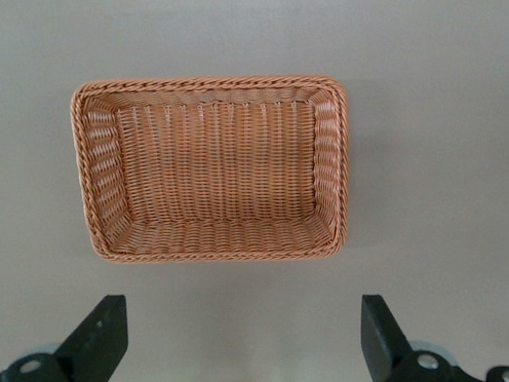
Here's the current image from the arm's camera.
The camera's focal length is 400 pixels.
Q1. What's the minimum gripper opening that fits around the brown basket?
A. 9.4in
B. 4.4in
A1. A. 9.4in

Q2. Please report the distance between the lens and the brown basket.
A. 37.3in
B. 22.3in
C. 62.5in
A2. B. 22.3in

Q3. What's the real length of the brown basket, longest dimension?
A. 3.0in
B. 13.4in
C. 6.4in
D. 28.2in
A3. B. 13.4in

